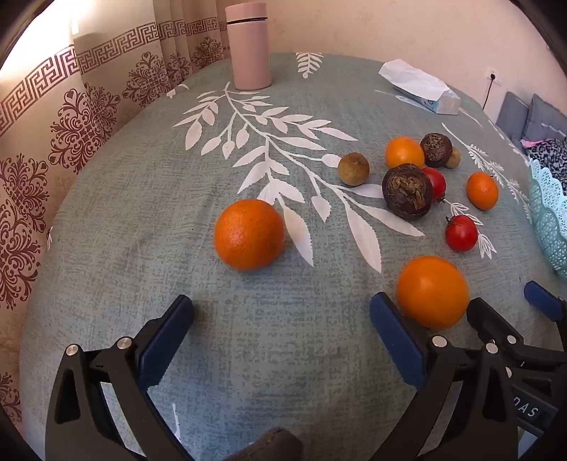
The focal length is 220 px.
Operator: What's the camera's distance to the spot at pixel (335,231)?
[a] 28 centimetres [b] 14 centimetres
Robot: b
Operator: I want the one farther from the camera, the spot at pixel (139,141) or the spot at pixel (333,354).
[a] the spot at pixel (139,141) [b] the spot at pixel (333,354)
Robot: a
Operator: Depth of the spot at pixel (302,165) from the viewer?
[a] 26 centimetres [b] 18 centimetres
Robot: b
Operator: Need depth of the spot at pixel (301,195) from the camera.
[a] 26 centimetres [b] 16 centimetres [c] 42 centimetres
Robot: b
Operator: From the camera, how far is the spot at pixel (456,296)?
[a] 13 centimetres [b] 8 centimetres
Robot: b
